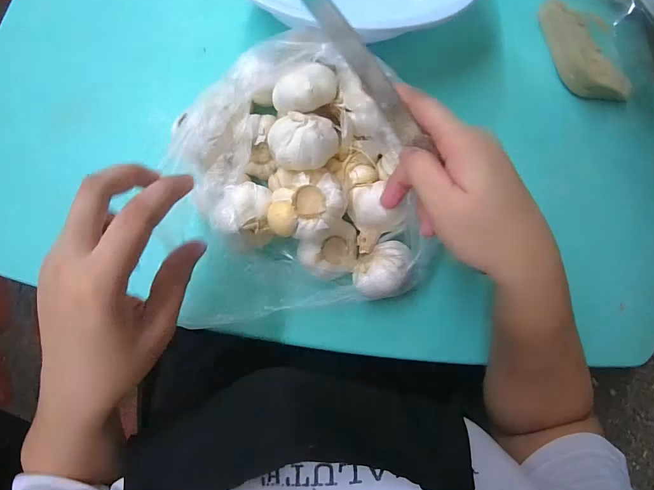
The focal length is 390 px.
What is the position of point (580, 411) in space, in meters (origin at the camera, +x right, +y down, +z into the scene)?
(0.226, 0.149, 0.269)

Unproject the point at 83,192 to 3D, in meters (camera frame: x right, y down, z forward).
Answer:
(-0.123, -0.026, 0.169)

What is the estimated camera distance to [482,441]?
25.5 cm

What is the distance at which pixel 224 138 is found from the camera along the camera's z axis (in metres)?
0.279

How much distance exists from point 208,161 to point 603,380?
2.181 feet

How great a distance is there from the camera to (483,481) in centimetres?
19.8

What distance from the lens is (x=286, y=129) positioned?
27.0 cm

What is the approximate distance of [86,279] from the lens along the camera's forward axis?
0.156 m

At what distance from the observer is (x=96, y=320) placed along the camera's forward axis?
0.160m

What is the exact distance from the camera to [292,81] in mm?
263

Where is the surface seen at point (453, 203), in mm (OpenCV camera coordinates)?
(69, -22, 204)

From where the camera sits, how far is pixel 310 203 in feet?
0.874

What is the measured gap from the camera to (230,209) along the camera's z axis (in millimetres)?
267
